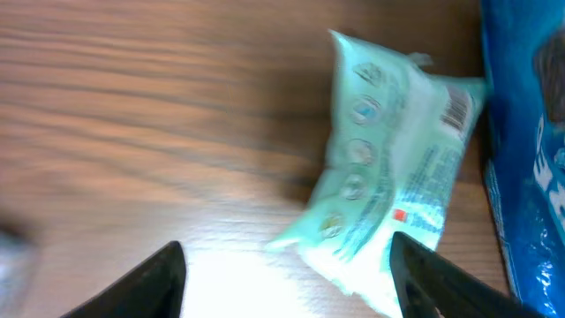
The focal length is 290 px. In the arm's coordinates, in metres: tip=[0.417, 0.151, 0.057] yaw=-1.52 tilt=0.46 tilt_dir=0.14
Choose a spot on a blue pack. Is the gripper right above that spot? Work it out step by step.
Blue pack: at (524, 26)
Spot straight below the gripper: (285, 224)
Error right in the image ≈ 0.109 m
Error up in the image ≈ 0.096 m
Image right, in the arm's axes = (cos(yaw), sin(yaw)) = (cos(-1.52), sin(-1.52)) = (0.051, -0.999)
Image up, in the arm's axes = (-sin(yaw), cos(yaw)) = (0.999, 0.051)
Move = error right * image right + error up * image up = 0.109 * (0.051, -0.999) + 0.096 * (0.999, 0.051) = (0.101, -0.104) m
Goal = tip + move = (0.417, 0.151) + (0.101, -0.104) = (0.518, 0.047) m
Length of the move = sqrt(0.101^2 + (-0.104)^2) = 0.145 m
Lined up (within 0.02 m)? 0.145 >= 0.02, so no
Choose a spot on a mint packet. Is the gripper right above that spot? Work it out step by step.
Mint packet: at (404, 114)
Spot straight below the gripper: (285, 224)
Error right in the image ≈ 0.055 m
Error up in the image ≈ 0.056 m
Image right, in the arm's axes = (cos(yaw), sin(yaw)) = (cos(-1.52), sin(-1.52)) = (0.051, -0.999)
Image up, in the arm's axes = (-sin(yaw), cos(yaw)) = (0.999, 0.051)
Move = error right * image right + error up * image up = 0.055 * (0.051, -0.999) + 0.056 * (0.999, 0.051) = (0.059, -0.052) m
Goal = tip + move = (0.417, 0.151) + (0.059, -0.052) = (0.476, 0.099) m
Length of the move = sqrt(0.059^2 + (-0.052)^2) = 0.079 m
Lined up (within 0.02 m)? 0.079 >= 0.02, so no
